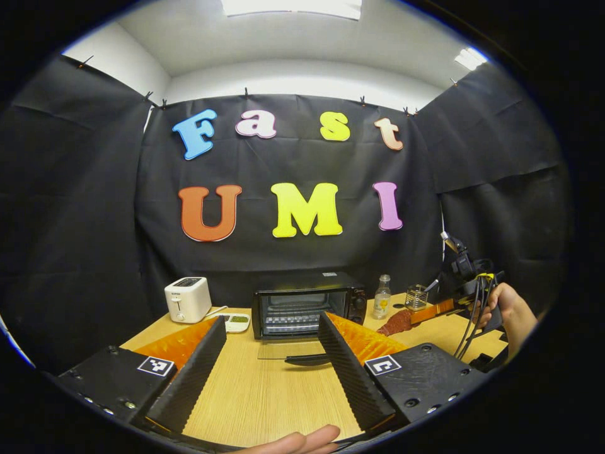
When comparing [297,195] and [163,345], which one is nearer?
[163,345]

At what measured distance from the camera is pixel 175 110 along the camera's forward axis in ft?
2.73

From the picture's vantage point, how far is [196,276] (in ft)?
2.66

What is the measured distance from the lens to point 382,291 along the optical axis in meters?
0.63

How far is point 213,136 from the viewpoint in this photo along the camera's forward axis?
89.2 cm

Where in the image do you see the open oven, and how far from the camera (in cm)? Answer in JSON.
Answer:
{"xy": [307, 304], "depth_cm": 72.2}

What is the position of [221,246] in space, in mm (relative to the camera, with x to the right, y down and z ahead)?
(-362, 98, 849)

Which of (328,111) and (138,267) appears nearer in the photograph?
(138,267)

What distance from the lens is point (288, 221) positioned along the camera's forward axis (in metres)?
0.92

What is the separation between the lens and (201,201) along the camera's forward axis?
847 millimetres

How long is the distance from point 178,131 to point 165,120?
0.540 ft

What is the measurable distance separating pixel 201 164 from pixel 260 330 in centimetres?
87.7

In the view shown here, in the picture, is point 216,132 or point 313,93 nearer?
point 216,132

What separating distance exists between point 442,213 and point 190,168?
1445 millimetres

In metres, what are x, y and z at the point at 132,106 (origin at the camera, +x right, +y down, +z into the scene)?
(-0.891, -0.779, 0.597)

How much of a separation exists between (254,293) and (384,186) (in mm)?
875

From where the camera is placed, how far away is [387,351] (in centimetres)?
8.2

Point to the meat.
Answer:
[395,323]

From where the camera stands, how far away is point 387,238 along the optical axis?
0.98 m
